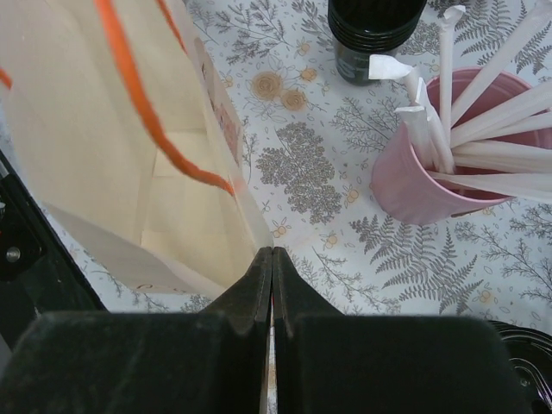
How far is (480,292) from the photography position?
373 mm

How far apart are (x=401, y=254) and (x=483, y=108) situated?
17.4 centimetres

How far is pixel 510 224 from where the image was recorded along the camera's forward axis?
1.246 ft

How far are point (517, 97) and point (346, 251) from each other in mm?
220

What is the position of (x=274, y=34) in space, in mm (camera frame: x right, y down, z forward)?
(-2, -234, 447)

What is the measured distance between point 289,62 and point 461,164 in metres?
0.250

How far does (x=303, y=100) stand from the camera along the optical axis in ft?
1.407

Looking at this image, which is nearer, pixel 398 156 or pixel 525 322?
pixel 398 156

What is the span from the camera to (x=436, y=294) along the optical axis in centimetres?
37.8

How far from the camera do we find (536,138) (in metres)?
0.252

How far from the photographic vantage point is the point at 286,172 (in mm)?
418

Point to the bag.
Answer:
(113, 172)

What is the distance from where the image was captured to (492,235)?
1.247 ft

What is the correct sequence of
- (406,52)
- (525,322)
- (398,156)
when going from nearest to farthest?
(398,156) < (525,322) < (406,52)

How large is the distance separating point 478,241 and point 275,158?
0.834ft

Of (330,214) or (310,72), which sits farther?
(310,72)

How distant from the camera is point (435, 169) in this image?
29.6 centimetres

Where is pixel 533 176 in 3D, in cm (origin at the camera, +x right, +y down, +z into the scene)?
(17.4, -2.3, 22.7)
